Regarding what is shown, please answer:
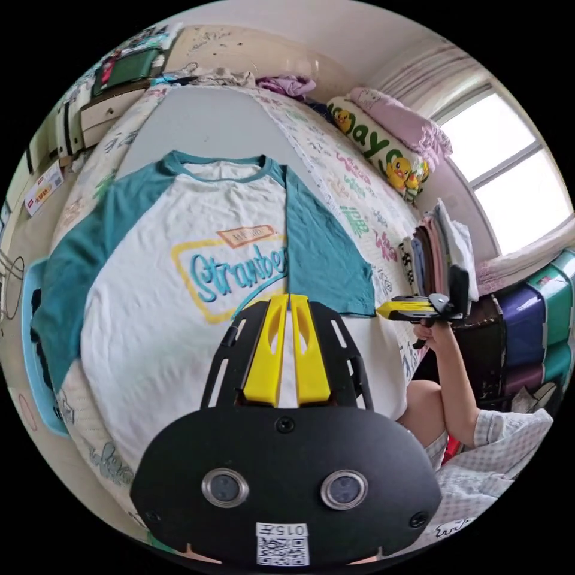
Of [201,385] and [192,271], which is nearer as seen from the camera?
[201,385]

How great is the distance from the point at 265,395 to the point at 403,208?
47.40 inches

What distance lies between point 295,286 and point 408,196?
1329mm

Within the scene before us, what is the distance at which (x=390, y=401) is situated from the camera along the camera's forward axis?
0.860ft

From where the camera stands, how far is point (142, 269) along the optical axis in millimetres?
147

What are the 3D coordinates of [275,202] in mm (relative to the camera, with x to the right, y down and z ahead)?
(-27, -160, 273)

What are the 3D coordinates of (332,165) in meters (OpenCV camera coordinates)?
(0.147, -0.447, 0.481)

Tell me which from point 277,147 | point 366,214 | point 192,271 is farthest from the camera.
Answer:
point 366,214

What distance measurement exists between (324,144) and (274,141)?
36.5 cm

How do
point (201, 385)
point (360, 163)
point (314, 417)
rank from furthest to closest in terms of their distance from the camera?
point (360, 163)
point (201, 385)
point (314, 417)

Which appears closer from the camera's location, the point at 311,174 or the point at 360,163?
the point at 311,174

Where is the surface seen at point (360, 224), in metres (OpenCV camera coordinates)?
(0.197, -0.191, 0.423)

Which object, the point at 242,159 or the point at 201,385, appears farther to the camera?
the point at 242,159

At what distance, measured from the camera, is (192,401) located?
131 mm

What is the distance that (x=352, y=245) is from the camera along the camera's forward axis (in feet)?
1.069

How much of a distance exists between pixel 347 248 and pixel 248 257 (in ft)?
0.661

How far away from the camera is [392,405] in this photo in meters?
0.261

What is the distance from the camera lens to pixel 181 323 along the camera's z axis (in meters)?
0.155

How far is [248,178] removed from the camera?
0.263 meters

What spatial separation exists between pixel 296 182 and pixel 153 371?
396 mm

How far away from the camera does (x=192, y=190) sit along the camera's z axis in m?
0.205

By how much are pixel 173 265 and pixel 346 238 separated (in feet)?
1.001

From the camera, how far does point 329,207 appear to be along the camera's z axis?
1.176ft
